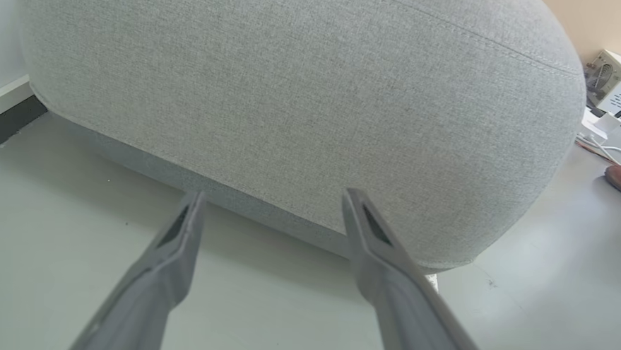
Quick one: the spot at <175, 110> or the spot at <17, 179>, which is farther out from the camera?
Answer:
the spot at <17, 179>
depth of the spot at <278, 71>
I need it in centimetres.
Answer:
about 28.5 centimeters
Give the 3D distance separating the spot at <17, 179> and the spot at <310, 310>. I need it in centimetres.
Answer:
about 39.7 centimeters
Find the depth of the spot at <562, 252>. I need it in centimetres.
Answer:
about 64.4 centimeters
Checking: how far is the spot at <222, 113> from my camera right now? I need it in centimetres.
Answer:
about 30.7 centimeters
Work out how far the spot at <343, 321> is from the camera's viewpoint. I need it in centimetres.
Answer:
about 41.1 centimeters
